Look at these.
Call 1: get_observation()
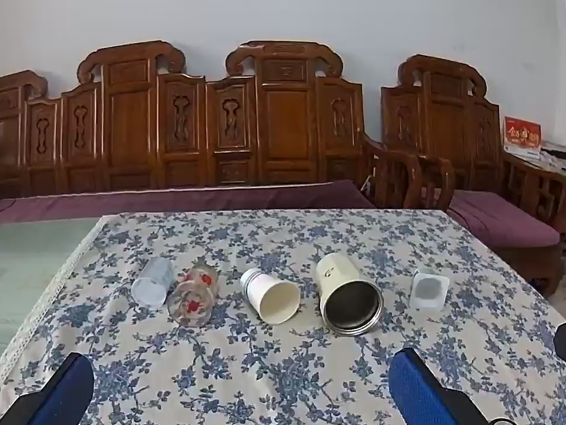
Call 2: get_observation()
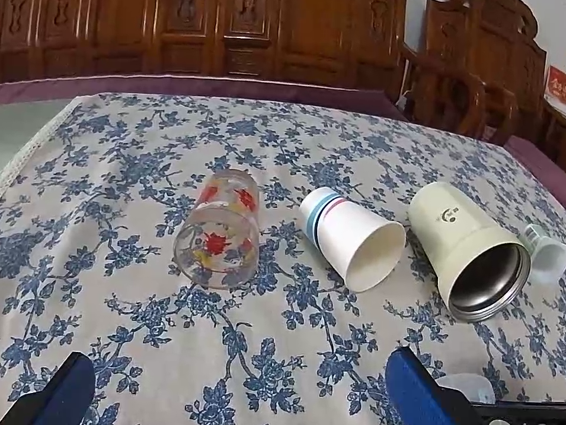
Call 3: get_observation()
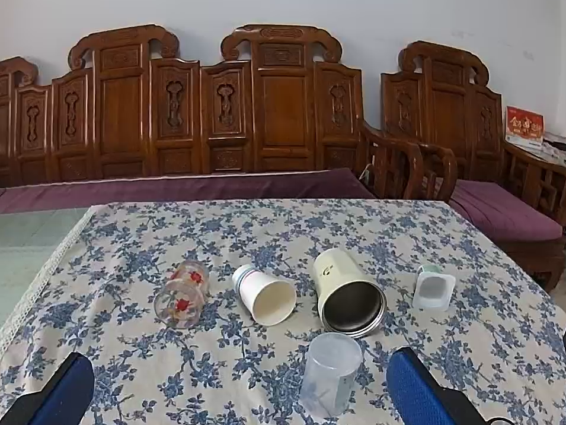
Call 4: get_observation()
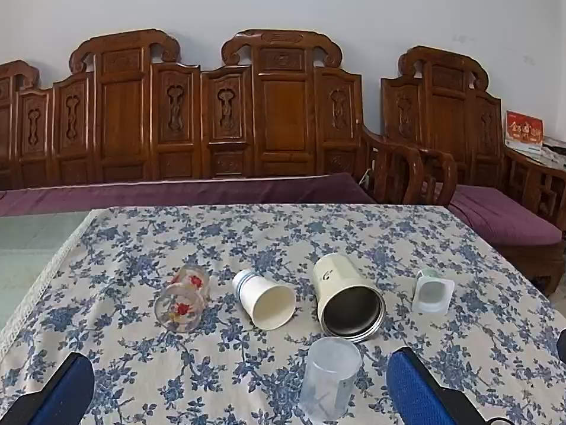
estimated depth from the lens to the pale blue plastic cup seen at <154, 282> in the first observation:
22.8 inches
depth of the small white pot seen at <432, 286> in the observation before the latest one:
20.2 inches
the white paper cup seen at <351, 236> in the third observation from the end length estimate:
3.7 inches
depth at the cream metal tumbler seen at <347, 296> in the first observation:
20.4 inches
